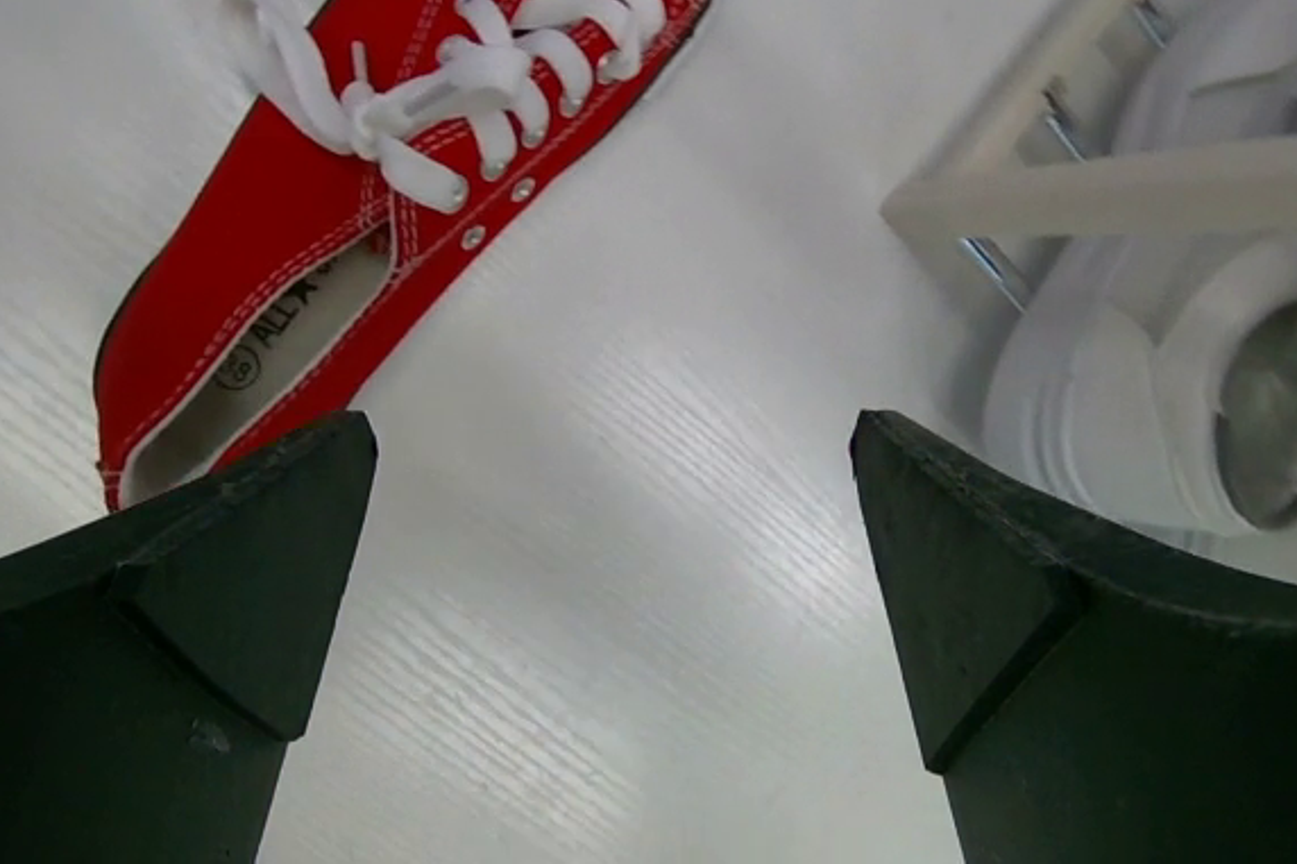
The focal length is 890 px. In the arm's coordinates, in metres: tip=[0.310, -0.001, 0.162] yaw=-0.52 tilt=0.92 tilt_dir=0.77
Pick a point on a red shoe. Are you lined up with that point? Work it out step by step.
Red shoe: at (490, 26)
Spot straight below the gripper: (478, 376)
Gap right in the image ≈ -0.004 m
Gap up in the image ≈ 0.092 m
Image right, in the arm's axes = (cos(yaw), sin(yaw)) = (cos(-0.52), sin(-0.52)) = (0.868, -0.497)
Image up, in the arm's axes = (-sin(yaw), cos(yaw)) = (0.497, 0.868)
Move = gap right × image right + gap up × image up = -0.004 × (0.868, -0.497) + 0.092 × (0.497, 0.868) = (0.042, 0.082) m
Goal = tip + move = (0.310, -0.001) + (0.042, 0.082) = (0.352, 0.081) m
Length of the move = √(0.042² + 0.082²) = 0.092 m
Lined up (within 0.02 m)? 0.092 ≥ 0.02, so no
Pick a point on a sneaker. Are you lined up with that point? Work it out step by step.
Sneaker: at (1125, 409)
Spot straight below the gripper: (478, 376)
Gap right in the image ≈ 0.175 m
Gap up in the image ≈ -0.010 m
Image right, in the arm's axes = (cos(yaw), sin(yaw)) = (cos(-0.52), sin(-0.52)) = (0.868, -0.497)
Image up, in the arm's axes = (-sin(yaw), cos(yaw)) = (0.497, 0.868)
Move = gap right × image right + gap up × image up = 0.175 × (0.868, -0.497) + (-0.010) × (0.497, 0.868) = (0.147, -0.096) m
Goal = tip + move = (0.310, -0.001) + (0.147, -0.096) = (0.457, -0.097) m
Length of the move = √(0.147² + (-0.096)²) = 0.176 m
Lined up (within 0.02 m)? 0.176 ≥ 0.02, so no
